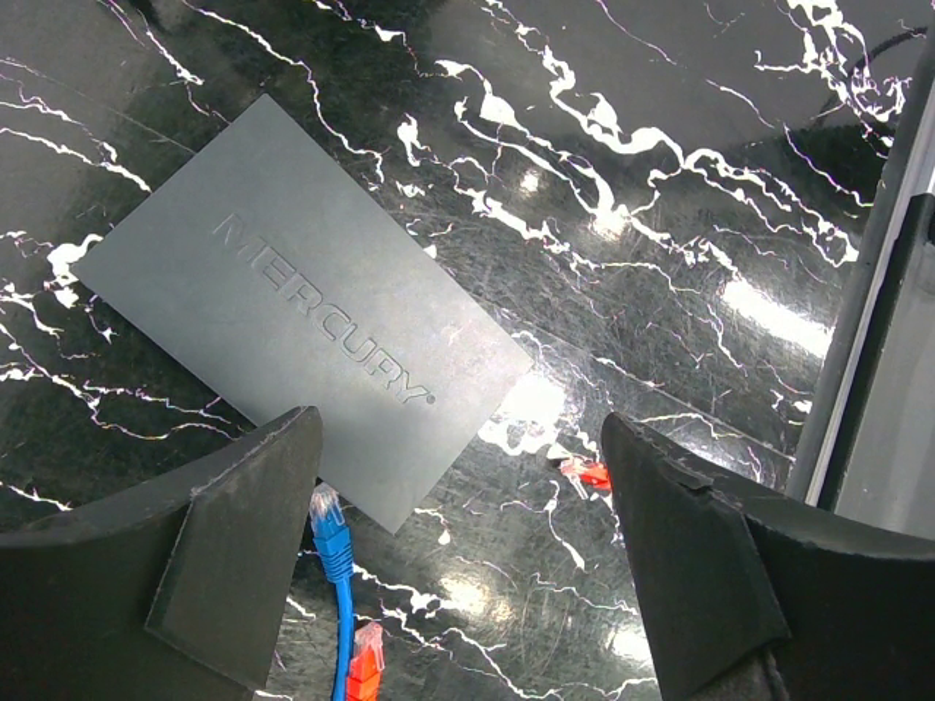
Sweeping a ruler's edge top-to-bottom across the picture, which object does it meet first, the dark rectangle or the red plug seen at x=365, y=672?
the dark rectangle
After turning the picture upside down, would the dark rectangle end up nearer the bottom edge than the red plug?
yes
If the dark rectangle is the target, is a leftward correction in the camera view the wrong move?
no
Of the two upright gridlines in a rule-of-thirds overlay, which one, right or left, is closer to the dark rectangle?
left
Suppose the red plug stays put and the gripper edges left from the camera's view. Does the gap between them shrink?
yes
